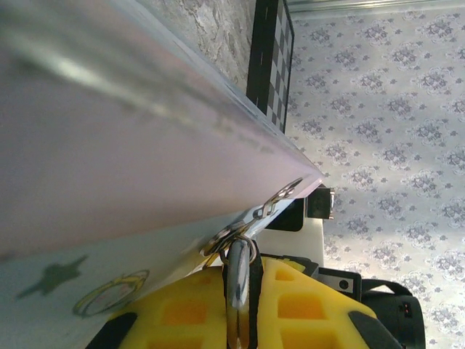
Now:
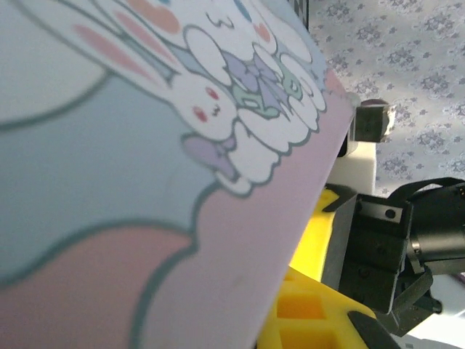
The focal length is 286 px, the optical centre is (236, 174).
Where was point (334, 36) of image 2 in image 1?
[311, 103]
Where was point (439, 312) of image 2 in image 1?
out of view
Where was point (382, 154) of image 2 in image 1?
[347, 214]
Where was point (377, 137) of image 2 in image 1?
[325, 214]
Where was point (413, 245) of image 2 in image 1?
hidden
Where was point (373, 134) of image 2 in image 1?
[322, 212]
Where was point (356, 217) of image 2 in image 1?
hidden
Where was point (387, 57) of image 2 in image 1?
[355, 128]
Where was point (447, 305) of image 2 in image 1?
out of view
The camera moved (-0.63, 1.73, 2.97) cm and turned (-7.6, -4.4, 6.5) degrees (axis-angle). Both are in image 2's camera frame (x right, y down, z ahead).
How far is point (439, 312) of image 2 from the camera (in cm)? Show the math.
In image 1: out of view, so can't triangulate
Depth: about 25.5 cm
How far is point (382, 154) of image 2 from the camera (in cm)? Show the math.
In image 1: (347, 214)
Lens distortion: small
With the camera's turn undone = (347, 214) rotated by (7.6, 4.4, -6.5) degrees = (374, 162)
Parallax in x = 374 - 382 = -8 px, too small to triangulate
Depth: about 63.9 cm
